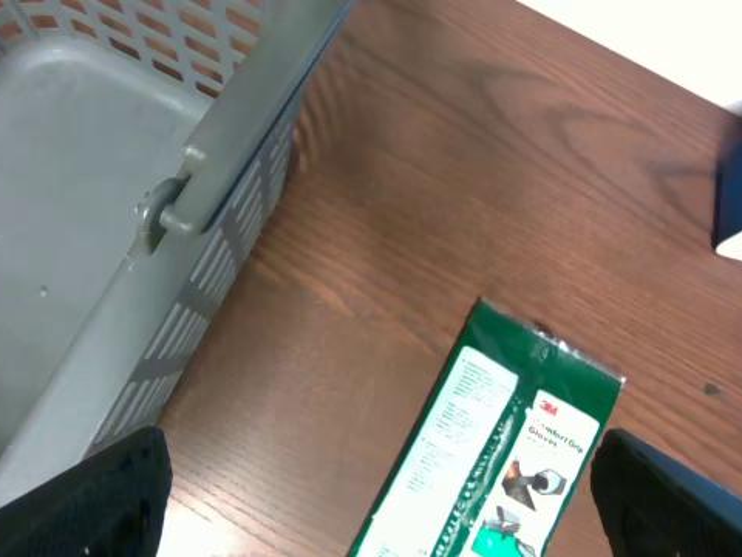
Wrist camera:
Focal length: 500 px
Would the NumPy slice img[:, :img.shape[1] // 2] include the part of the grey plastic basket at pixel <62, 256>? yes
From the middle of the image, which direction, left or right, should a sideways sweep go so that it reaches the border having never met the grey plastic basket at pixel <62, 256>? right
